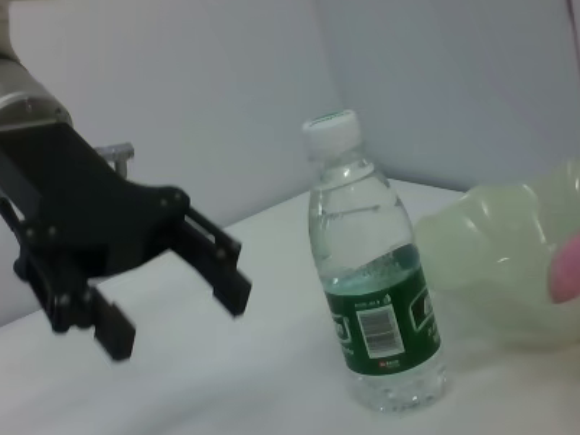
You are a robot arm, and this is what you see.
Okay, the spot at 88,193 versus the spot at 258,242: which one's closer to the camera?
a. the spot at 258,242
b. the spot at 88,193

b

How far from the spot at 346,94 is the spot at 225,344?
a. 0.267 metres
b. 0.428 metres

b

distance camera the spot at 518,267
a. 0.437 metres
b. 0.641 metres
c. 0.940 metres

b

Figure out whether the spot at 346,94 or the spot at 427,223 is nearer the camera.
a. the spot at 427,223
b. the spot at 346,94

a

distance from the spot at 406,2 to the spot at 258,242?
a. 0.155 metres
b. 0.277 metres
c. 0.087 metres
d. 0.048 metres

b

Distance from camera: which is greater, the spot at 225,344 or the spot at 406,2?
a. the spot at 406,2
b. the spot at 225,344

a

